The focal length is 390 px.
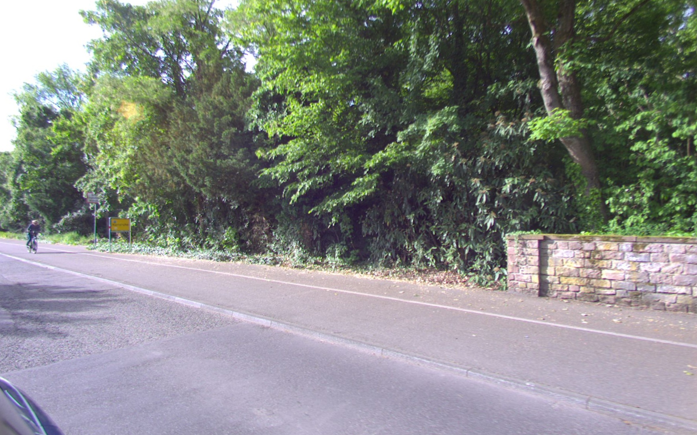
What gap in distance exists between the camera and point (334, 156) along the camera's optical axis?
38.3 feet

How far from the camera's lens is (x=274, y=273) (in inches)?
447

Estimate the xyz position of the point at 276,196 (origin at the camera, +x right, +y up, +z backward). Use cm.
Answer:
(-277, 78, -1488)

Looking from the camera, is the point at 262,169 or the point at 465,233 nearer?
the point at 465,233

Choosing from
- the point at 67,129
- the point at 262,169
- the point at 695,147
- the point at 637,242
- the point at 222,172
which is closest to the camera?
the point at 637,242

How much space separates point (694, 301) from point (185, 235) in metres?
20.0

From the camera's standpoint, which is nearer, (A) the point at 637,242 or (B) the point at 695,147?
(A) the point at 637,242

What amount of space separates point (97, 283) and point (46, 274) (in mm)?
3730

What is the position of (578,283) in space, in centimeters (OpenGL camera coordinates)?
(425, -119, -733)

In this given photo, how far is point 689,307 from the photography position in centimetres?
634

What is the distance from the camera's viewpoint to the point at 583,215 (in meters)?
8.31

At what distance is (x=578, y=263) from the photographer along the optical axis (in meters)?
7.32

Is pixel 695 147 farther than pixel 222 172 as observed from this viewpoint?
No

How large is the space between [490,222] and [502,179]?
0.97m

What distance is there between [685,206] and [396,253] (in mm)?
5993

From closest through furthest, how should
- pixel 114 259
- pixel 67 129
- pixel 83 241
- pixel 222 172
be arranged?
pixel 222 172 < pixel 114 259 < pixel 83 241 < pixel 67 129

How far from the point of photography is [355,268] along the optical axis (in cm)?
1118

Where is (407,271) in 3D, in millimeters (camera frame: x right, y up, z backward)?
(1499, -1331, -9947)

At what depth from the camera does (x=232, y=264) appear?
1389 cm

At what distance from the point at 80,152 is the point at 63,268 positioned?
27.5 metres

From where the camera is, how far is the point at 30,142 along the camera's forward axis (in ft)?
126

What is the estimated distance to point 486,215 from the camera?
884 centimetres

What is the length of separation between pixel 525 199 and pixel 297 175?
6753 mm
